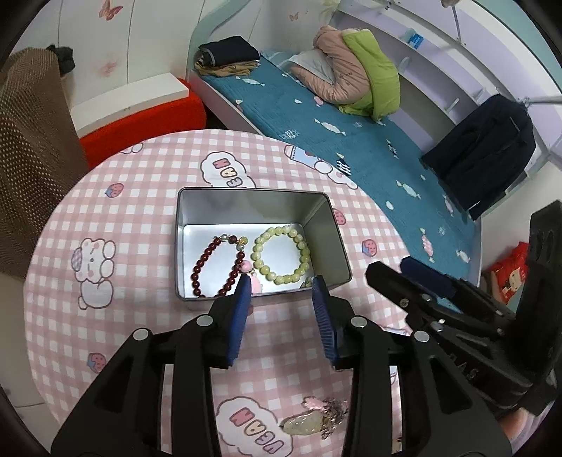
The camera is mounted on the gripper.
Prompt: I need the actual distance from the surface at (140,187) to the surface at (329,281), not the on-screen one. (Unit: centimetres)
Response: 24.3

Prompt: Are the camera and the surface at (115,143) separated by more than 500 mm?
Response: Yep.

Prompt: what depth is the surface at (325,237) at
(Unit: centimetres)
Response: 21.5

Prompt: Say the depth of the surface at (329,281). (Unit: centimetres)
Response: 20.7

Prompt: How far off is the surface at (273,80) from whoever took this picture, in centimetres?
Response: 104.4

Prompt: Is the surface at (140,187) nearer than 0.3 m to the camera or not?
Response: Yep.

